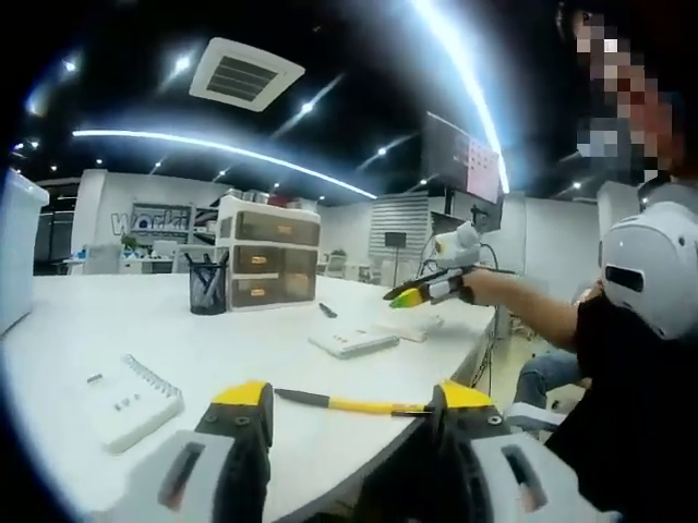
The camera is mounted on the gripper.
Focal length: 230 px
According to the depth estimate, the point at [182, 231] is 12 ft from the camera.
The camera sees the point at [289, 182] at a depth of 17 ft.
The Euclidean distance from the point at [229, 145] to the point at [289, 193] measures 9 ft.
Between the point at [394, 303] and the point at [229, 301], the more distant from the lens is the point at [229, 301].
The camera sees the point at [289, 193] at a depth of 19 ft.
